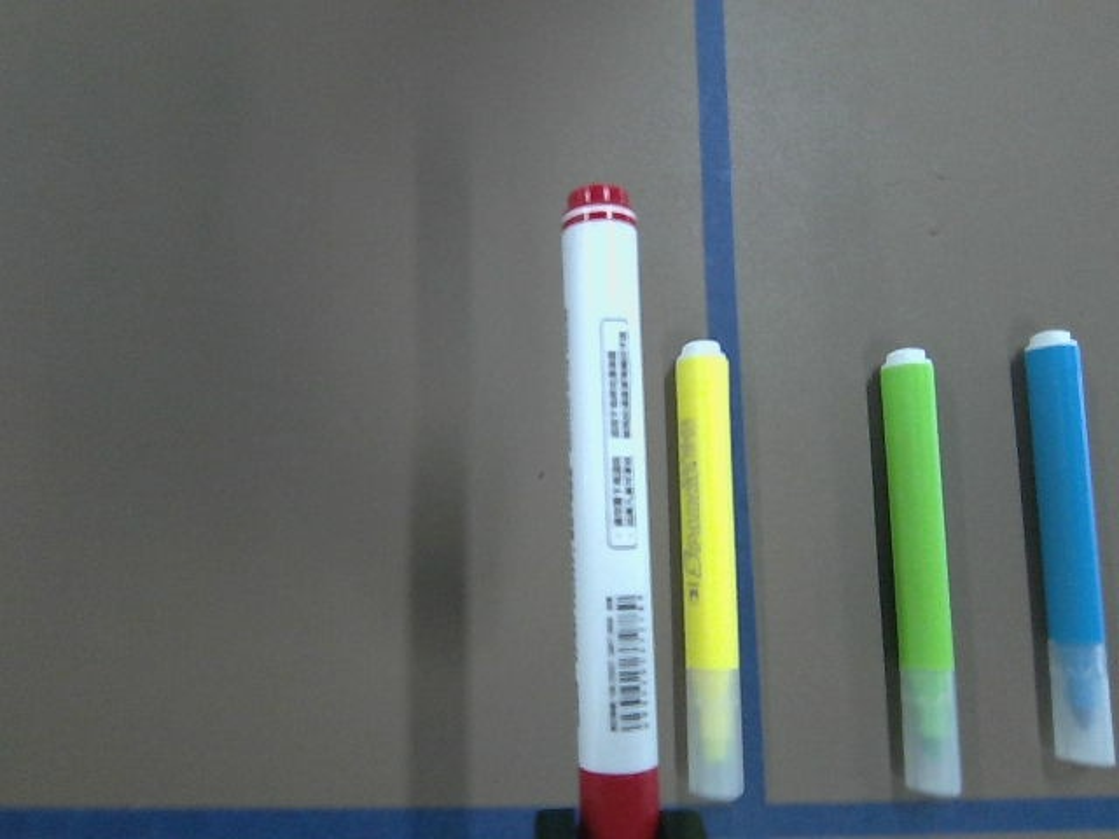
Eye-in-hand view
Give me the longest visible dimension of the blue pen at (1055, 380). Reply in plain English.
The longest side of the blue pen at (1055, 380) is approximately 13.5 centimetres.
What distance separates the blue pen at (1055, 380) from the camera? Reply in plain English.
Looking through the camera, the blue pen at (1055, 380) is about 25.4 centimetres away.
